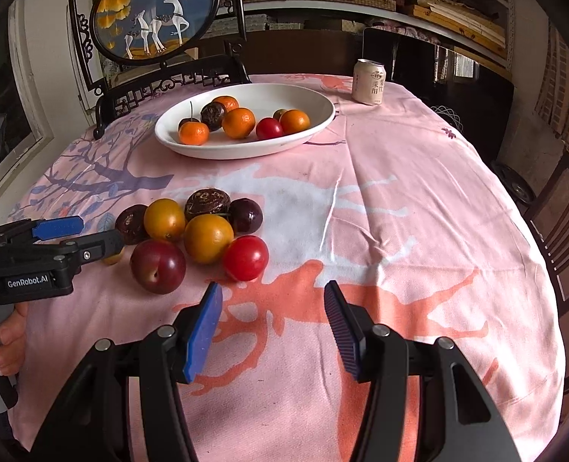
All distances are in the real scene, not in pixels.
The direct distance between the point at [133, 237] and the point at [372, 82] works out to 45 cm.
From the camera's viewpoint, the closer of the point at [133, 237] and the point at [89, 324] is the point at [89, 324].
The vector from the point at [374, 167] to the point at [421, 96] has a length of 252 cm.
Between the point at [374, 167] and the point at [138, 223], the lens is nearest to the point at [138, 223].
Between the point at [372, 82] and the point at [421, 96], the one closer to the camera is the point at [372, 82].
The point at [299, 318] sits 14 cm from the camera.
